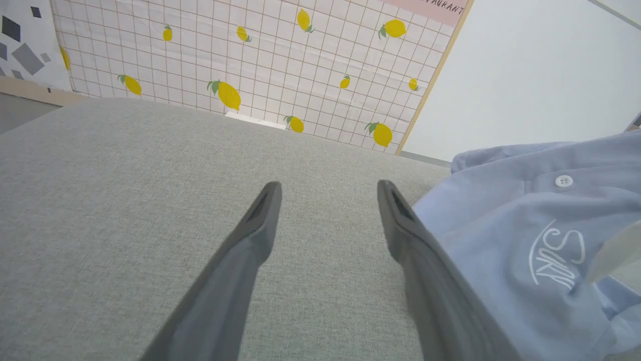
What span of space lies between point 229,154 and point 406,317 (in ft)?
0.835

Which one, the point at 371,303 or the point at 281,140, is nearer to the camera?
the point at 371,303

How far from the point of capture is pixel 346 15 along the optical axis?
2.409ft

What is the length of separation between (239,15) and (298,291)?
819 mm

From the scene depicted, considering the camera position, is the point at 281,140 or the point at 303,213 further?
the point at 281,140

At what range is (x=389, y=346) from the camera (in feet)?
0.552

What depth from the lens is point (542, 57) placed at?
95.1 cm

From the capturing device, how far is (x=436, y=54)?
79.3 cm

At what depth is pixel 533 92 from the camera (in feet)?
3.382

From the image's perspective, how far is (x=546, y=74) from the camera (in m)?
0.987

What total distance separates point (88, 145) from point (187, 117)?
13.5 cm

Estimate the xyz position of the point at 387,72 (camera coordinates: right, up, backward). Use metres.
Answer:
(0.231, 0.332, -0.825)

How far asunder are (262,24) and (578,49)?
49.13 inches

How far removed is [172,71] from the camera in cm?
82.6

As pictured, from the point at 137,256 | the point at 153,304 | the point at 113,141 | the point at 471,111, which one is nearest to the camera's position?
the point at 153,304

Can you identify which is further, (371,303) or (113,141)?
(113,141)

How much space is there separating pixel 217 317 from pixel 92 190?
0.239 meters

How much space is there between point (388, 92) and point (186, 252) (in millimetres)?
832

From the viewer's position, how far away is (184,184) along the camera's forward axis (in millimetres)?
243

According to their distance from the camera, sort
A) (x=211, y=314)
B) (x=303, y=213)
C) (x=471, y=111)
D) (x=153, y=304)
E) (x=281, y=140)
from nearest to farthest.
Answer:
(x=211, y=314)
(x=153, y=304)
(x=303, y=213)
(x=281, y=140)
(x=471, y=111)

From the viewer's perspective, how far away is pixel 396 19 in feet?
2.429

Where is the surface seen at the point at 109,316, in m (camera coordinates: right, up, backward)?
(-0.129, -0.090, -0.142)

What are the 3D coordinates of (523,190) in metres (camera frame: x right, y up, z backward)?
(0.202, -0.020, -0.235)
